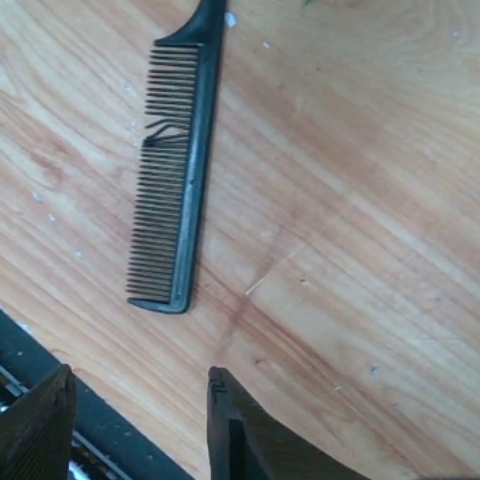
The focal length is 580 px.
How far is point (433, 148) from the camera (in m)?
0.182
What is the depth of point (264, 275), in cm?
20.4
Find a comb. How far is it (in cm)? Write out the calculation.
Location: (185, 53)
Edge pixels: (159, 311), (190, 19)
Size in the image = √((190 − 159)² + (311 − 19)²) = 294 px
True size ≈ 10.1 cm
Distance = focal length × true size ÷ size in the image = 580 × 10.1 ÷ 294 = 19.9 cm
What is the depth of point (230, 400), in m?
0.114
